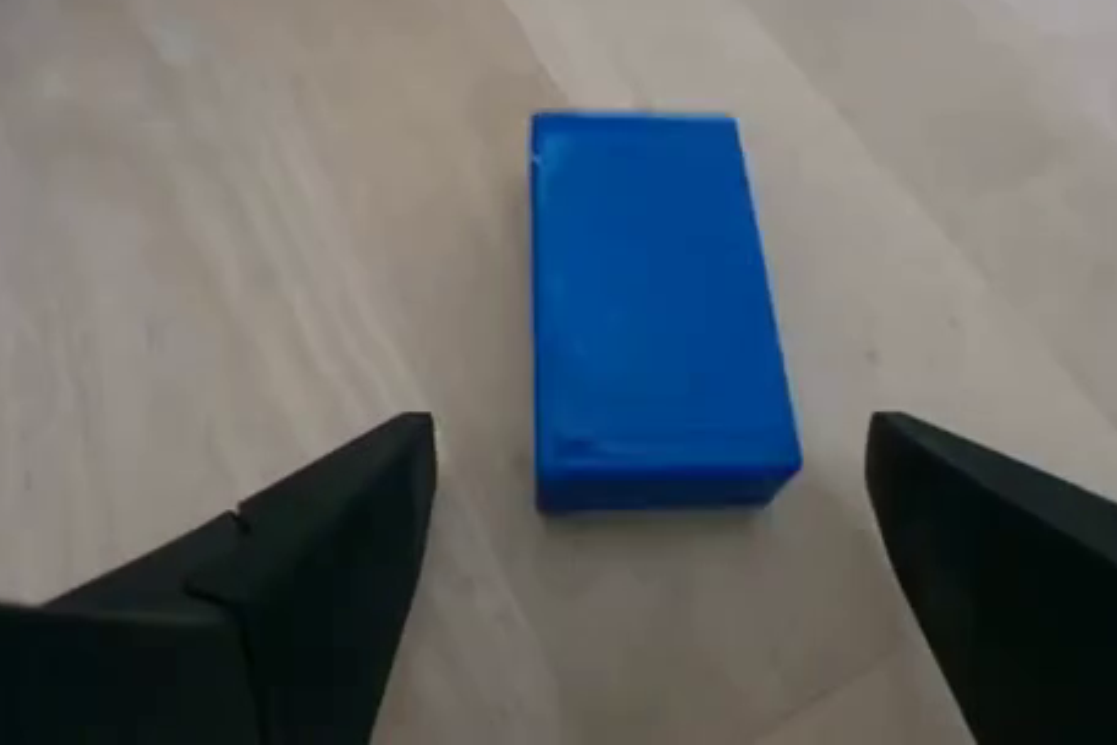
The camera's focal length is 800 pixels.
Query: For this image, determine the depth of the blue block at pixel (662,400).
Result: Roughly 10.6 centimeters
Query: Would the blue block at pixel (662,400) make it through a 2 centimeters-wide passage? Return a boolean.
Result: False
